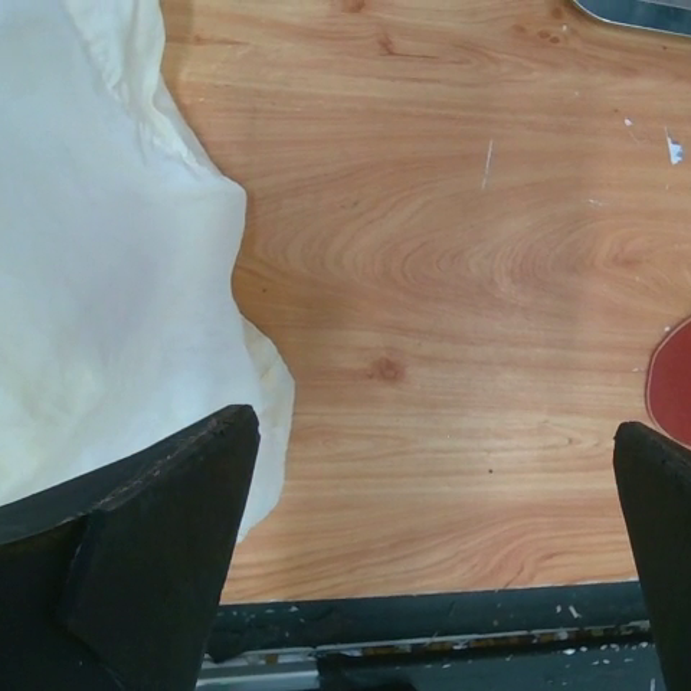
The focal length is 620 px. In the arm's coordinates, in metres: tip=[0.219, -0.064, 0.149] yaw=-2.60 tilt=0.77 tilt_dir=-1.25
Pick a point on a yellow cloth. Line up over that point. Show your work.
Yellow cloth: pixel (3, 245)
Going straight down, the gripper lands at: (376, 352)
Gap right in the image ≈ -0.136 m
Gap up in the image ≈ 0.043 m
Image right, in the arm's axes = (cos(yaw), sin(yaw)) = (cos(-2.60), sin(-2.60)) = (-0.857, -0.516)
Image up, in the arm's axes = (-sin(yaw), cos(yaw)) = (0.516, -0.857)
Move = gap right · image right + gap up · image up = -0.136 · (-0.857, -0.516) + 0.043 · (0.516, -0.857) = (0.139, 0.033) m
Goal = tip + move = (0.219, -0.064) + (0.139, 0.033) = (0.358, -0.031) m
Distance to move = √(0.139² + 0.033²) = 0.143 m
Lined up to begin with (within 0.02 m)? 0.143 ≥ 0.02, so no
